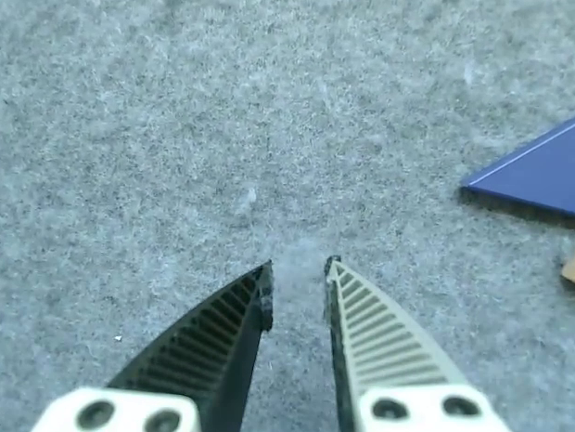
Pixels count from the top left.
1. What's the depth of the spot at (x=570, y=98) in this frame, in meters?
0.148 meters.
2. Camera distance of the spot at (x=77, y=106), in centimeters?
16.9 centimeters.
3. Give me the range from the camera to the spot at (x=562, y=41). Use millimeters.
148 millimeters.
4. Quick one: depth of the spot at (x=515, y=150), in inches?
5.8 inches.
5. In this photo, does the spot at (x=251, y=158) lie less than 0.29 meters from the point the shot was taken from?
Yep.
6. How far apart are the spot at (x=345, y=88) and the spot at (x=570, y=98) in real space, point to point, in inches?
3.1 inches.
